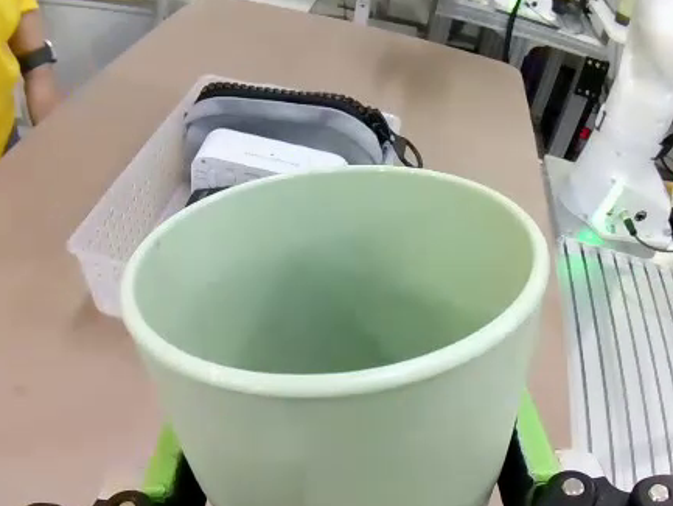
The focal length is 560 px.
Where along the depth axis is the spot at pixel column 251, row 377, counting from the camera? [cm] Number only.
7
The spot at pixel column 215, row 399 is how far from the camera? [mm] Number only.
77
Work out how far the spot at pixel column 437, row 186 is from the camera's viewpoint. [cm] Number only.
12
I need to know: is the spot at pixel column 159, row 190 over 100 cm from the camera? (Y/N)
N
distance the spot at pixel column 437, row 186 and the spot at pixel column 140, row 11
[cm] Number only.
128
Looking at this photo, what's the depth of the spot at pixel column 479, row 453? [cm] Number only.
9
